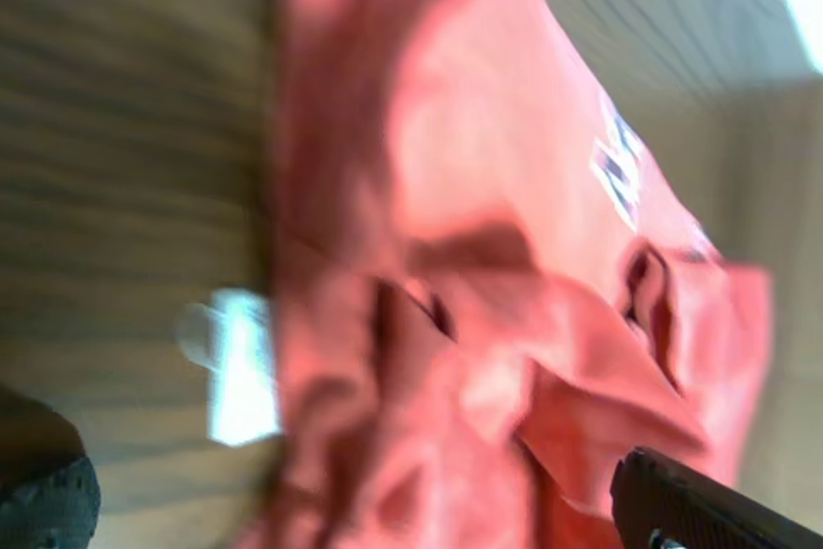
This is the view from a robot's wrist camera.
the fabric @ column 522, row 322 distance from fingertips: 2.8 inches
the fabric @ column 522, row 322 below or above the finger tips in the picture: above
